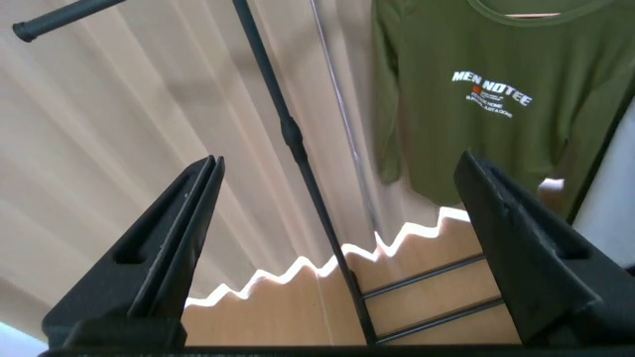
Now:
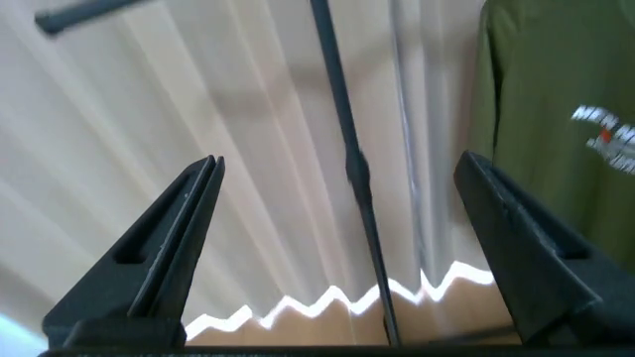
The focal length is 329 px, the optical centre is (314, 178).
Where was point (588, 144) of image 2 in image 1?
[467, 98]
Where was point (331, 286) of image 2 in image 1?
[299, 256]
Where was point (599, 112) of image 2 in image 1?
[468, 74]
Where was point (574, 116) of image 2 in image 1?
[454, 79]
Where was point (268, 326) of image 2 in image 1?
[245, 297]
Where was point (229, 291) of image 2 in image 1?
[206, 271]
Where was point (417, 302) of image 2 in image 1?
[374, 260]
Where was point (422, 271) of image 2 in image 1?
[376, 233]
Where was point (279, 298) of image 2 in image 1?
[252, 272]
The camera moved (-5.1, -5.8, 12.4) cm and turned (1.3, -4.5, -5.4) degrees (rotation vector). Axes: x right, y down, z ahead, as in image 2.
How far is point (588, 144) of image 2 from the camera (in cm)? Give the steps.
Match in image 1: (467, 98)
Lens distortion: small
With the camera's turn undone = (467, 98) rotated by (-1.3, 4.5, 5.4) degrees = (506, 119)
Shift in x = 506 − 588 = -82 px
Pixels from centre = 506 − 314 = 192 px
Depth = (focal length × move right − pixels from centre × move ahead) / shift = (329 × (-5.1) − 192 × 12.4) / (-82) = (-1677.9 − 2380.8) / (-82) = -4058.7 / (-82) = 49.5 cm
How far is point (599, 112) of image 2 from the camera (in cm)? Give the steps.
Match in image 1: (468, 74)
Lens distortion: small
With the camera's turn undone = (468, 74) rotated by (-1.3, 4.5, 5.4) degrees = (509, 95)
Shift in x = 509 − 599 = -90 px
Pixels from centre = 509 − 314 = 195 px
Depth = (focal length × move right − pixels from centre × move ahead) / shift = (329 × (-5.1) − 195 × 12.4) / (-90) = (-1677.9 − 2418) / (-90) = -4095.9 / (-90) = 45.5 cm
